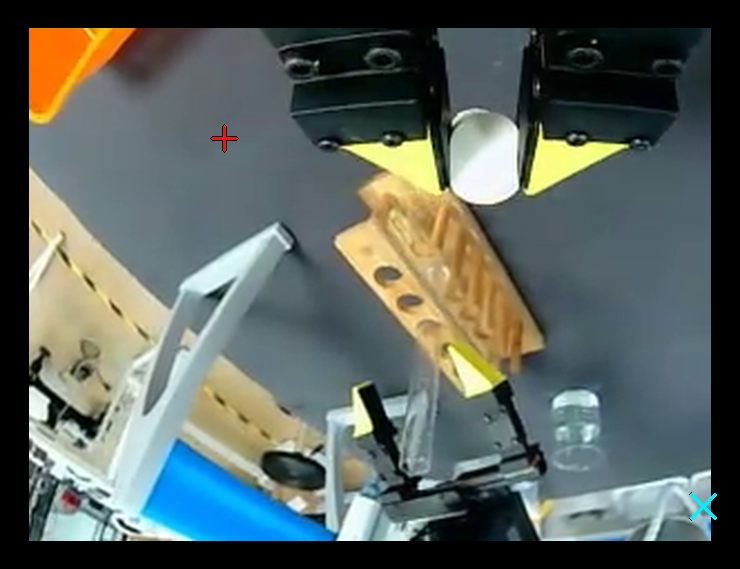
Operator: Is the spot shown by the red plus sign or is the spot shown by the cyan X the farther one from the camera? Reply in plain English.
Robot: For the spot shown by the red plus sign versus the spot shown by the cyan X, the deeper object is the spot shown by the cyan X.
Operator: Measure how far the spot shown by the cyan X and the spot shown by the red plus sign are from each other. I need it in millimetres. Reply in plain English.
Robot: The 3D distance between the spot shown by the cyan X and the spot shown by the red plus sign comes to 2250 millimeters.
